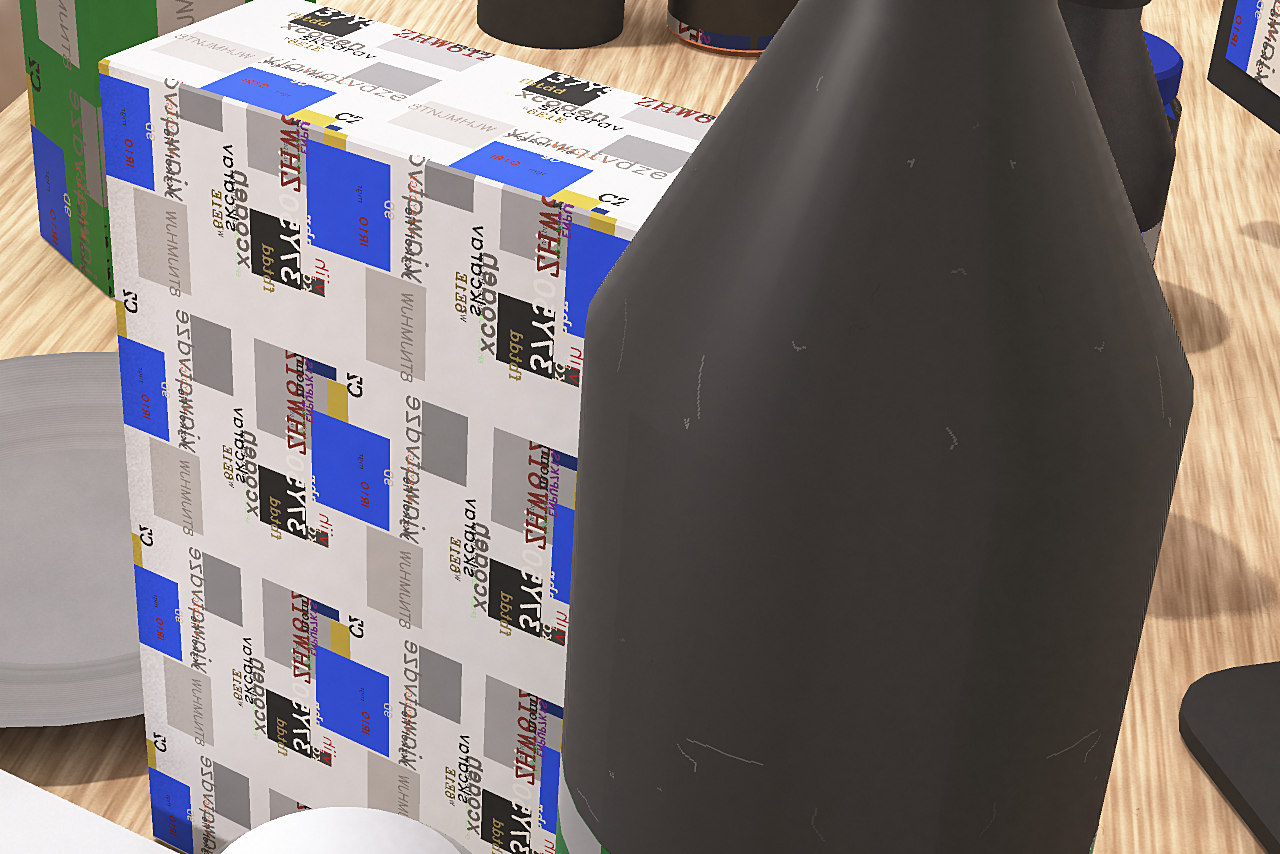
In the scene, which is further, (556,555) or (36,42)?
(36,42)

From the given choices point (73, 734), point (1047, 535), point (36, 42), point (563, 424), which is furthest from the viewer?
point (36, 42)

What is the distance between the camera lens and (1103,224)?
0.28 meters

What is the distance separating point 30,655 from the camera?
1.968ft

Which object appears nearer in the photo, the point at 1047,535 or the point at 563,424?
the point at 1047,535

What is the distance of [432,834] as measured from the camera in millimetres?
354

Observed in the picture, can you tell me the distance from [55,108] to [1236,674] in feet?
1.55

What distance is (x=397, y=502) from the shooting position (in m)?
0.44

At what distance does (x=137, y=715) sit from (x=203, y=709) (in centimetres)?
8.5

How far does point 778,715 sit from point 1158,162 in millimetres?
377

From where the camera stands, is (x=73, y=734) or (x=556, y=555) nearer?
(x=556, y=555)

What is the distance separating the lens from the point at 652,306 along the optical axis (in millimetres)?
286

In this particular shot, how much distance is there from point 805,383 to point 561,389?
0.14 metres

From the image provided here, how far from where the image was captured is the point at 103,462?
0.69 m

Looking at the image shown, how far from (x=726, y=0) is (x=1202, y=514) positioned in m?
0.44

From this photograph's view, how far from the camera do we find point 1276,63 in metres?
0.67

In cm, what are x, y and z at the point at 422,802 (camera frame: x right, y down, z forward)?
(-5.0, 8.6, 48.0)

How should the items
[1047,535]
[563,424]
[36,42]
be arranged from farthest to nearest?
[36,42]
[563,424]
[1047,535]

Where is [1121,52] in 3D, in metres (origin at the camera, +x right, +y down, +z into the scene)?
(0.140, -0.109, 0.609)

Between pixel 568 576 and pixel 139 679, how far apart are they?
0.660ft

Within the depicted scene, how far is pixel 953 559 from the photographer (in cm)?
27.3

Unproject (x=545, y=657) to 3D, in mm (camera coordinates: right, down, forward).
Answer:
(-20, 48, 440)

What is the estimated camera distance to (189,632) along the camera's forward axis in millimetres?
500
